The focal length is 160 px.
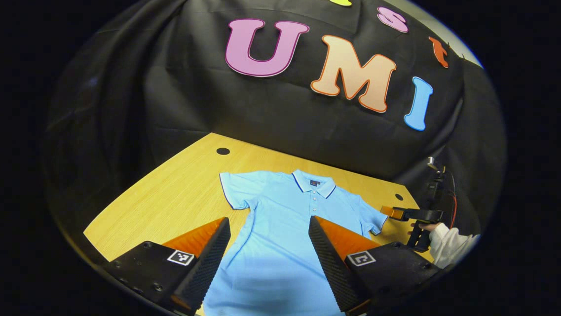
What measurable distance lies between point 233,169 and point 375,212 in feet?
1.654

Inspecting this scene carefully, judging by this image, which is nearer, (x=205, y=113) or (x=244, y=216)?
(x=244, y=216)

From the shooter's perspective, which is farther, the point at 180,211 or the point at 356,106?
the point at 356,106

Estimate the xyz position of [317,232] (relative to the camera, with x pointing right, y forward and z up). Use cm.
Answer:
(3.3, 12.2, -7.4)

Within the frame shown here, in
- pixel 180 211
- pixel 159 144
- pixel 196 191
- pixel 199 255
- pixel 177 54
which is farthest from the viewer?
pixel 159 144

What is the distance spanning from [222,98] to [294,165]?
0.428 meters

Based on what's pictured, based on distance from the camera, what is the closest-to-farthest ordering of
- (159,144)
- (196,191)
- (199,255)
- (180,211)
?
(199,255)
(180,211)
(196,191)
(159,144)

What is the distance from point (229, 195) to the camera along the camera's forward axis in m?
0.387

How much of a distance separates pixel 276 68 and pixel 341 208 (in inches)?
23.11

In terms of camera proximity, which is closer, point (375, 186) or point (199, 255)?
point (199, 255)

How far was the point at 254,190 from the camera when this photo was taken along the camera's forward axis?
1.450 ft

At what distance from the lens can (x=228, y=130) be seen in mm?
652

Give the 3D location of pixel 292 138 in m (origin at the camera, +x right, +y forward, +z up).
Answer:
(0.051, 0.645, 0.093)

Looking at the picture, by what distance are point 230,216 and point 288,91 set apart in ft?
1.664

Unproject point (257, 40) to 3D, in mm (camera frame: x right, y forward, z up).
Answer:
(-78, 429, 496)

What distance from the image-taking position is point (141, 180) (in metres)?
0.307

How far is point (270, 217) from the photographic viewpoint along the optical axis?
361 millimetres

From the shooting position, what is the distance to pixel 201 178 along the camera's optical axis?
1.357 ft

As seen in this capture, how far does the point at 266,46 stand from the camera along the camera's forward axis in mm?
442

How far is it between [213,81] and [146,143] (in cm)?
56.7

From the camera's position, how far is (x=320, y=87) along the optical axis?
0.517m

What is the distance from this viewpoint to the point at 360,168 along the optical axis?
0.675 m

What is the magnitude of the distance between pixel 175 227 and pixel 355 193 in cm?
58.2
